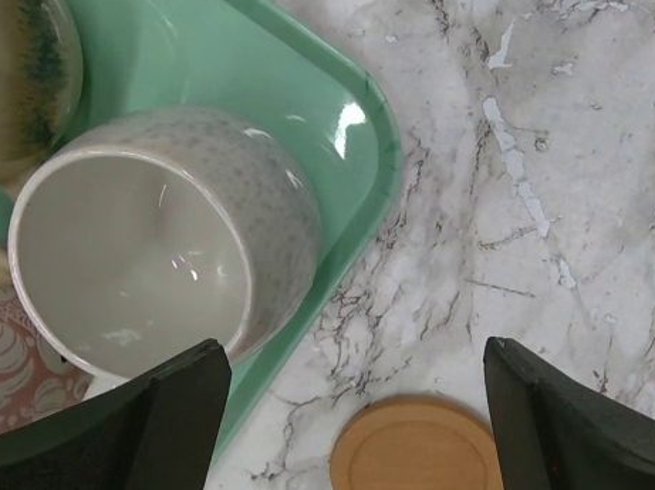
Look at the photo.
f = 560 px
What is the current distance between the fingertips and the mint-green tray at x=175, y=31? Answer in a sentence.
Distance from the claw tips to the mint-green tray at x=175, y=31 is estimated at 6.4 in.
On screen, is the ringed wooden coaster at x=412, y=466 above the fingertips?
No.
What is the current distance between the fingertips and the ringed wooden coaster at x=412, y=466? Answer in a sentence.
Distance from the claw tips to the ringed wooden coaster at x=412, y=466 is estimated at 6.0 in.
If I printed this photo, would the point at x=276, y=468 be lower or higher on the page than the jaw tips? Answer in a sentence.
The point at x=276, y=468 is lower in the photo.
